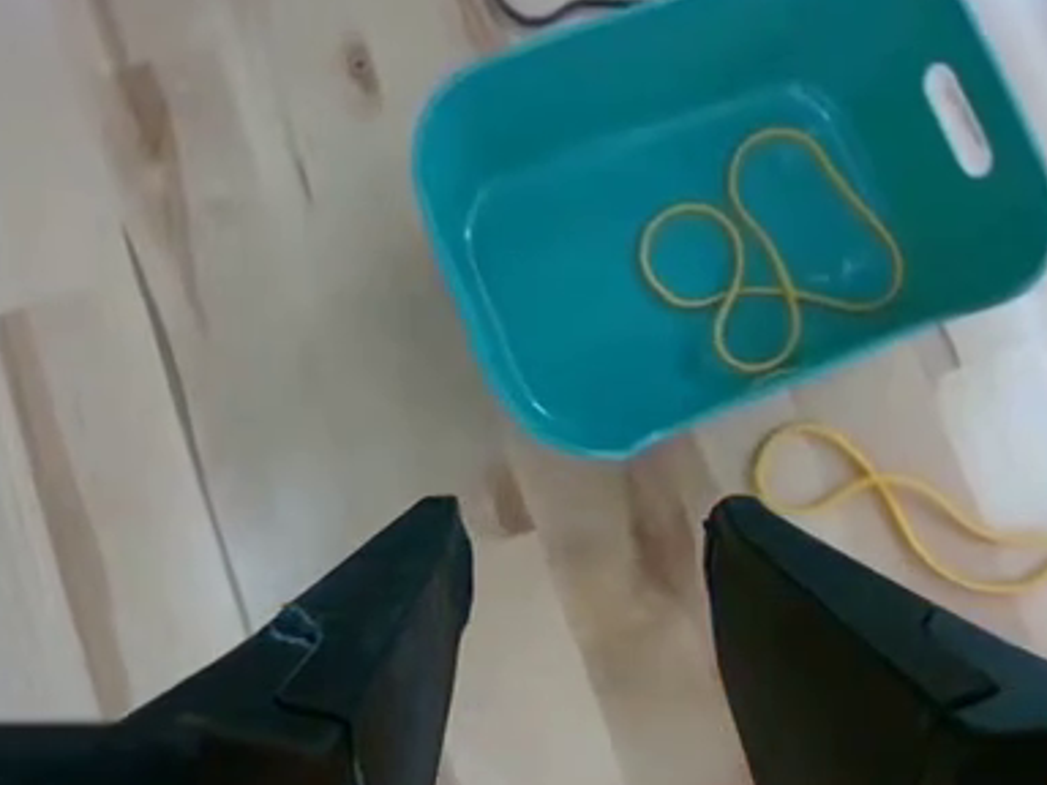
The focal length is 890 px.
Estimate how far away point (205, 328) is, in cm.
26.2
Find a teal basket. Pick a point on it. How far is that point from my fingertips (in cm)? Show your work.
Where the fingertips would meet: at (601, 542), depth ~ 10.9 cm
Teal basket: at (584, 132), depth ~ 26.6 cm
Ahead = object depth - fingertip depth = 26.6 - 10.9 = 15.7 cm
Right of the fingertips ~ 1.0 cm
Down from the fingertips ~ -9.6 cm
Total distance = sqrt(ahead**2 + right**2 + down**2) = sqrt(15.7**2 + 1.0**2 + (-9.6)**2) = 18.4 cm
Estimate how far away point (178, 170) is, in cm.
26.8
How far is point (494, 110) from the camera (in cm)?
23.6
